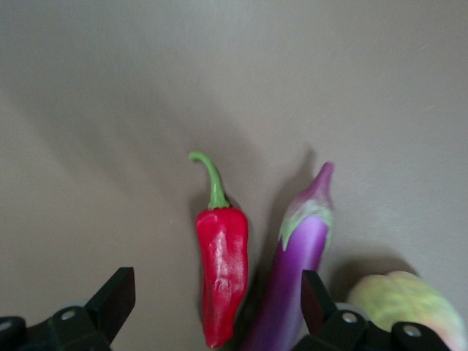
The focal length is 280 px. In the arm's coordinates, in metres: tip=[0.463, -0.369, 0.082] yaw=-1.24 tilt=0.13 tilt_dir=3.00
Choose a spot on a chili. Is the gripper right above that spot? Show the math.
Chili: pixel (221, 263)
Going straight down, the gripper lands at: (226, 248)
Offset right in the image ≈ -0.003 m
Offset up in the image ≈ -0.013 m
Image right, in the arm's axes = (cos(yaw), sin(yaw)) = (cos(-1.24), sin(-1.24)) = (0.325, -0.946)
Image up, in the arm's axes = (-sin(yaw), cos(yaw)) = (0.946, 0.325)
Move = offset right × image right + offset up × image up = -0.003 × (0.325, -0.946) + (-0.013) × (0.946, 0.325) = (-0.013, -0.001) m
New position = tip + move = (0.463, -0.369) + (-0.013, -0.001) = (0.450, -0.370) m
Distance to move = √((-0.013)² + (-0.001)²) = 0.013 m
Lined up (within 0.02 m)? 0.013 < 0.02, so yes
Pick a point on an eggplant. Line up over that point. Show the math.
Eggplant: pixel (300, 256)
Going straight down, the gripper lands at: (226, 248)
Offset right in the image ≈ 0.054 m
Offset up in the image ≈ -0.005 m
Image right, in the arm's axes = (cos(yaw), sin(yaw)) = (cos(-1.24), sin(-1.24)) = (0.325, -0.946)
Image up, in the arm's axes = (-sin(yaw), cos(yaw)) = (0.946, 0.325)
Move = offset right × image right + offset up × image up = 0.054 × (0.325, -0.946) + (-0.005) × (0.946, 0.325) = (0.013, -0.053) m
New position = tip + move = (0.463, -0.369) + (0.013, -0.053) = (0.476, -0.422) m
Distance to move = √(0.013² + (-0.053)²) = 0.055 m
Lined up already (within 0.02 m)? 0.055 ≥ 0.02, so no
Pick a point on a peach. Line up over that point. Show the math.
Peach: pixel (402, 300)
Going straight down, the gripper lands at: (226, 248)
Offset right in the image ≈ 0.131 m
Offset up in the image ≈ -0.042 m
Image right, in the arm's axes = (cos(yaw), sin(yaw)) = (cos(-1.24), sin(-1.24)) = (0.325, -0.946)
Image up, in the arm's axes = (-sin(yaw), cos(yaw)) = (0.946, 0.325)
Move = offset right × image right + offset up × image up = 0.131 × (0.325, -0.946) + (-0.042) × (0.946, 0.325) = (0.003, -0.138) m
New position = tip + move = (0.463, -0.369) + (0.003, -0.138) = (0.466, -0.507) m
Distance to move = √(0.003² + (-0.138)²) = 0.138 m
Lined up already (within 0.02 m)? 0.138 ≥ 0.02, so no
